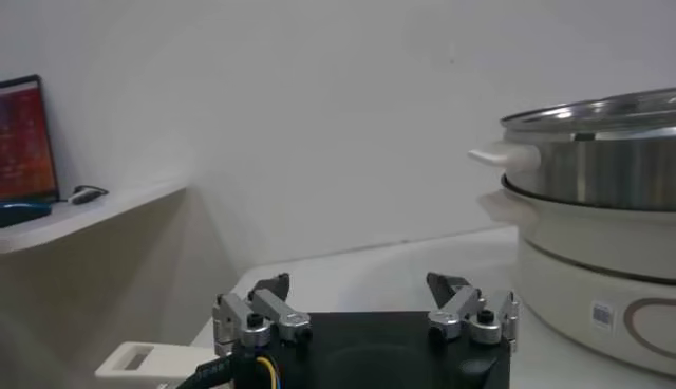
measured distance the steamer located at (x=602, y=160) to pixel (x=255, y=214): 599 mm
direct distance pixel (x=304, y=77)–pixel (x=571, y=288): 537 mm
the steamer located at (x=602, y=160) camera range: 271 mm
pixel (x=301, y=195) depth estimate: 706 mm
pixel (x=66, y=273) ↔ pixel (x=301, y=195) distance: 596 mm
depth reading for pixel (x=255, y=214): 725 mm
